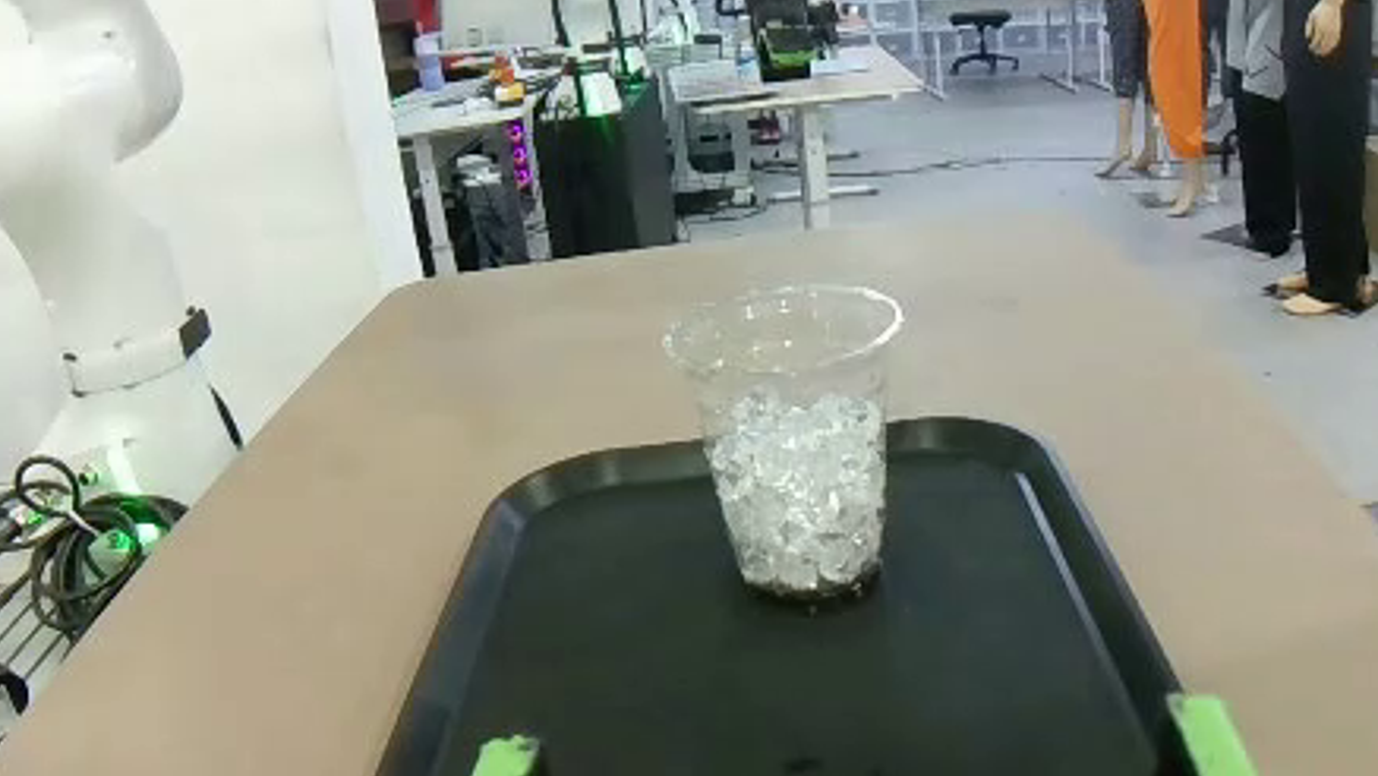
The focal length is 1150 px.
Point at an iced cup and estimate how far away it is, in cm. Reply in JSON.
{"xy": [783, 433], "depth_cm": 38.7}
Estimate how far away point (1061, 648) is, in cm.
36.8
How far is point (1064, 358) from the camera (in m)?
0.640
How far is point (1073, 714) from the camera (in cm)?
33.6
